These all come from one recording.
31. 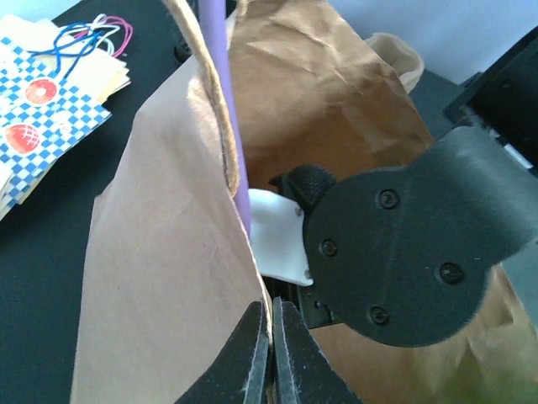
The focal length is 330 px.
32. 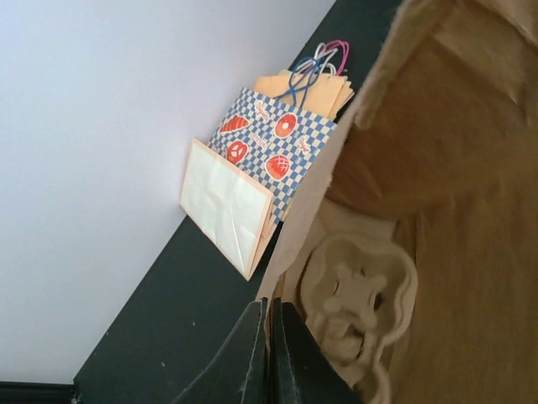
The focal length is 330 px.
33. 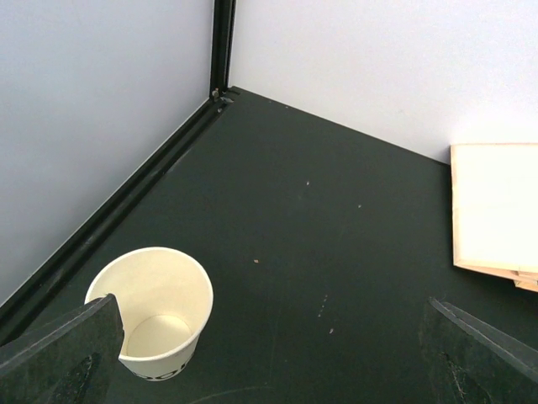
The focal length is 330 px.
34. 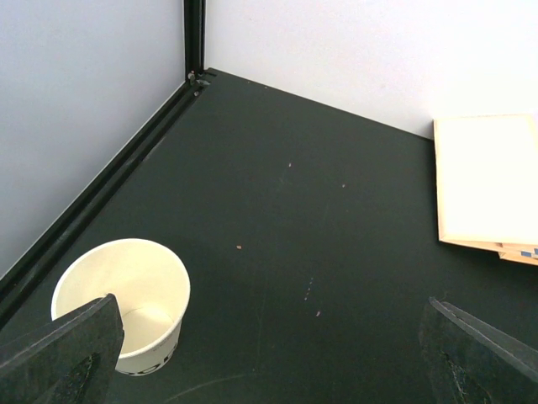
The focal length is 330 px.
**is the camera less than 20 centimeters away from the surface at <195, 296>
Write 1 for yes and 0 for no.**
0

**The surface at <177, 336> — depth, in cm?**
27.9 centimeters.

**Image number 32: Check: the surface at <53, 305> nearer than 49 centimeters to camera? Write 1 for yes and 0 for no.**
0

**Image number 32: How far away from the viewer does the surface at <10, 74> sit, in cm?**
44.7 centimeters.

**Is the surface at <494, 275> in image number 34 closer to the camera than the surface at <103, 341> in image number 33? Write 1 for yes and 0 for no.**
0

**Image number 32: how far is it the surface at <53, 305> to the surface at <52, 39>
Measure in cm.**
46.0 centimeters.

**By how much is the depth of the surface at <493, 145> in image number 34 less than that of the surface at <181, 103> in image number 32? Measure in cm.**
9.0 centimeters.

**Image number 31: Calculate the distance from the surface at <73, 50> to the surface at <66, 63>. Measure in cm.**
3.0 centimeters.

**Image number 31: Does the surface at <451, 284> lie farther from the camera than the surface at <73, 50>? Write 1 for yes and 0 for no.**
0

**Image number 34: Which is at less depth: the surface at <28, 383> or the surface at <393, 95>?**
The surface at <28, 383>.

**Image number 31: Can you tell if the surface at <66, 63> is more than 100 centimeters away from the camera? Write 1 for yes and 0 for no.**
0

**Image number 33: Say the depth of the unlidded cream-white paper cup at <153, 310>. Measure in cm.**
31.7 centimeters.

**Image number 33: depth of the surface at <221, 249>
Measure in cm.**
40.5 centimeters.

